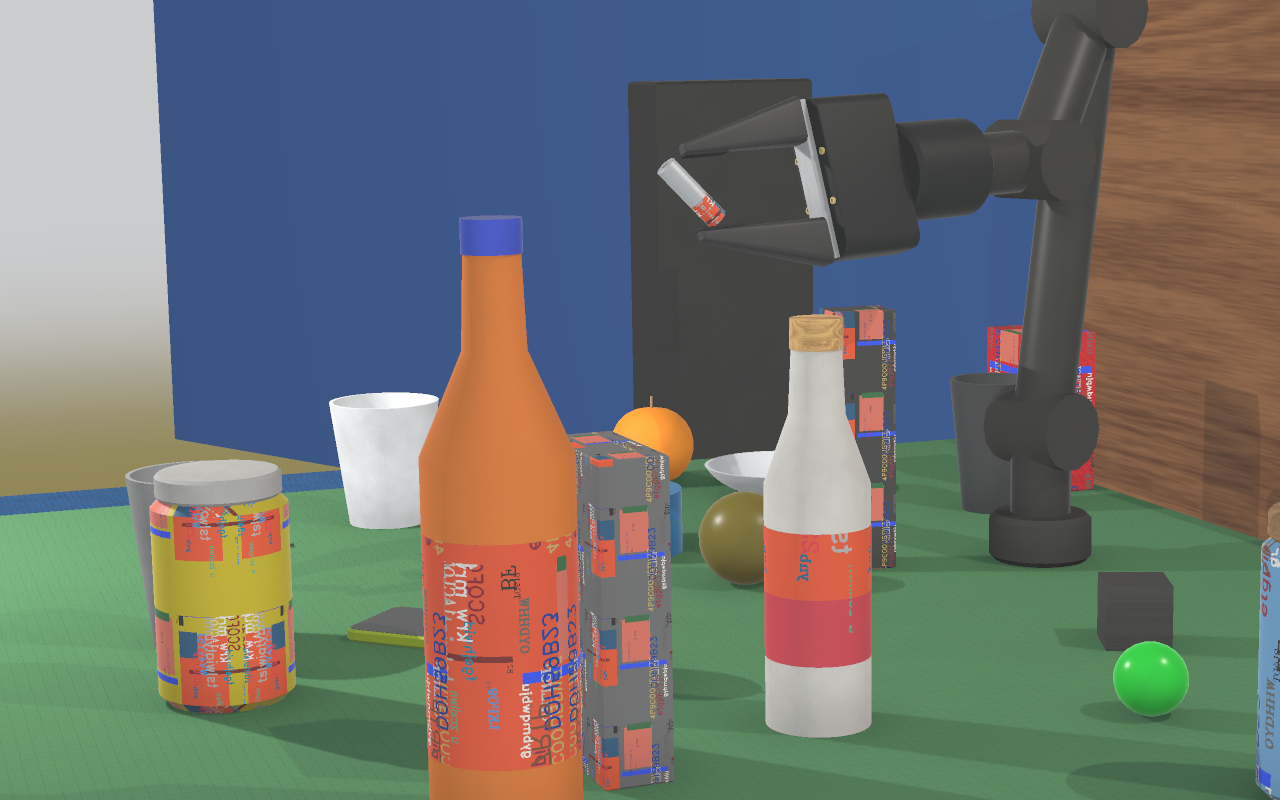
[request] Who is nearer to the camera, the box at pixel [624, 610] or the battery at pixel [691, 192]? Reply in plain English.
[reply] Between the box at pixel [624, 610] and the battery at pixel [691, 192], the one closer to the camera is the box.
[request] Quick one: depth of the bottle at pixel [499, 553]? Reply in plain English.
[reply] The bottle at pixel [499, 553] lies at roughly 1.05 m from the camera.
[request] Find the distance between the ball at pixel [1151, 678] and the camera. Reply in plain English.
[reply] Relative to the camera, the ball at pixel [1151, 678] sits at a depth of 1.25 m.
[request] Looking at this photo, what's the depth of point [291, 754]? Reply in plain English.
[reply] The camera is separated from point [291, 754] by 1.23 m.
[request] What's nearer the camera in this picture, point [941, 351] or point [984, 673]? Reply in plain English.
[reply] Of point [941, 351] and point [984, 673], the one in front from the camera's view is point [984, 673].
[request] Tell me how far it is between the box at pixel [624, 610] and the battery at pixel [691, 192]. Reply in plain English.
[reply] The Euclidean distance from the box at pixel [624, 610] to the battery at pixel [691, 192] measures 0.37 m.
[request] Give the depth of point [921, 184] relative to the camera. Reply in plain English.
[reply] The camera is separated from point [921, 184] by 1.50 m.
